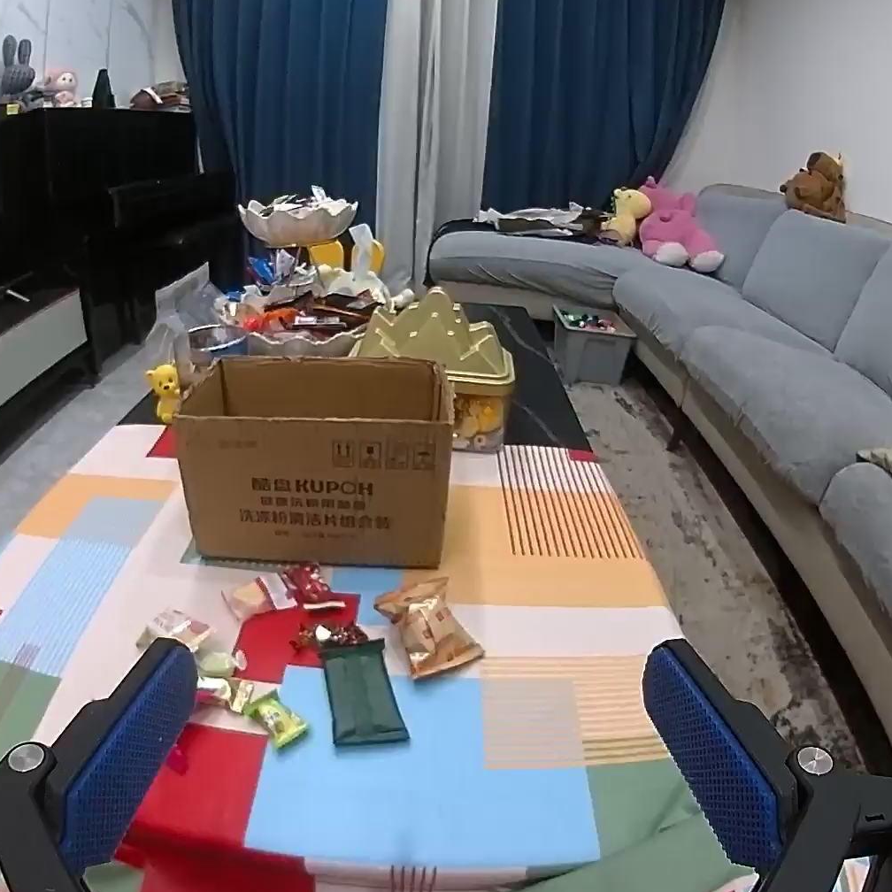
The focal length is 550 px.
Return the name of the smaller real object: the cardboard box at (311, 458) or the dark green packet at (356, 674). Answer: the dark green packet
Which direction on screen, down or up, brings the cardboard box at (311, 458) to the dark green packet at (356, 674)? Answer: down
